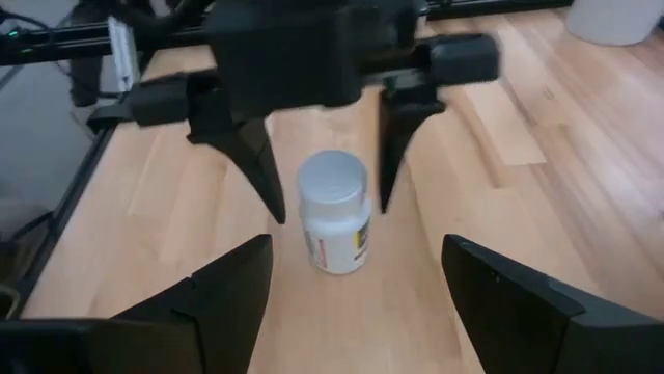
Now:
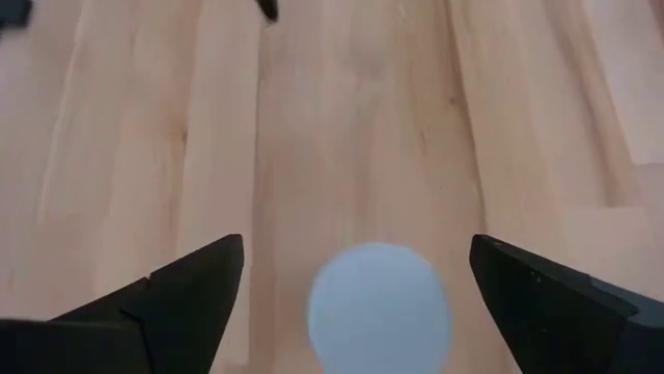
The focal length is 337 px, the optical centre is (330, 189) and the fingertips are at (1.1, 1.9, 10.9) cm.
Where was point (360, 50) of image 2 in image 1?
[335, 120]
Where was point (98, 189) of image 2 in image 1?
[167, 199]
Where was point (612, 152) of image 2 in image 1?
[492, 161]
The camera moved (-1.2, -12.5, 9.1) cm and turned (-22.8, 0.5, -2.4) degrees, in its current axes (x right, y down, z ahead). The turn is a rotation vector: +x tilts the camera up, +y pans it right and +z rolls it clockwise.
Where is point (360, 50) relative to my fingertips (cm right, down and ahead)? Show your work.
Same point in image 1: (335, 120)
Lens distortion: small
Corrected for the turn = (335, 120) rotated by (22.8, -0.5, 2.4) degrees = (339, -41)
Parallax in y = -41 - 50 = -91 px
Pixels from centre = -41 - 189 = -230 px
Depth = (focal length × move down - pixels from centre × move ahead) / parallax = (337 × (-12.5) - (-230) × 9.1) / (-91) = (-4212.5 - (-2093)) / (-91) = -2119.5 / (-91) = 23.3 cm
Right of the camera = (x - centre x) × depth / focal length = (360 - 330) × 23.3 / 337 = 2.1 cm
Down from the camera = (y - centre y) × depth / focal length = (50 - 189) × 23.3 / 337 = -9.6 cm
From the fingertips = (right, down, depth) - fingertips = (2.1, -9.6, 23.3) - (1.1, 1.9, 10.9) = (1.0, -11.5, 12.4) cm
If I closed now, would that point be between the fingertips? no
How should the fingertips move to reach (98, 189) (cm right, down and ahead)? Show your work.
Same point in image 1: (167, 199)
Lens distortion: small
Corrected for the turn = (167, 199) rotated by (22.8, -0.5, 2.4) degrees = (153, 51)
Parallax in y = 51 - 189 = -138 px
Pixels from centre = 51 - 189 = -138 px
Depth = (focal length × move down - pixels from centre × move ahead) / parallax = (337 × (-12.5) - (-138) × 9.1) / (-138) = (-4212.5 - (-1255.8)) / (-138) = -2956.7 / (-138) = 21.4 cm
Right of the camera ≈ -14.9 cm
Down from the camera ≈ 0.0 cm
From the fingertips = (right, down, depth) - fingertips = (-14.9, 0.0, 21.4) - (1.1, 1.9, 10.9) = (-16.0, -1.9, 10.5) cm
If I closed now, would that point be between the fingertips? no
